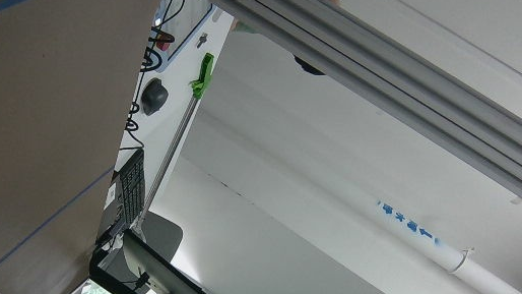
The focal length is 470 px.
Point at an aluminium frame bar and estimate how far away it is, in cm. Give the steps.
Pixel: (365, 60)
Edges: (339, 81), (372, 29)
Size in the image = sqrt((372 - 339)^2 + (81 - 29)^2) = 62 px
Actual size: about 6.3 cm
Distance from the camera = focal length * actual size / size in the image = 470 * 6.3 / 62 = 47.8 cm
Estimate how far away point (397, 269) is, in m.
2.48
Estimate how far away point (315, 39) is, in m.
0.51
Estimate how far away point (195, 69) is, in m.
1.29
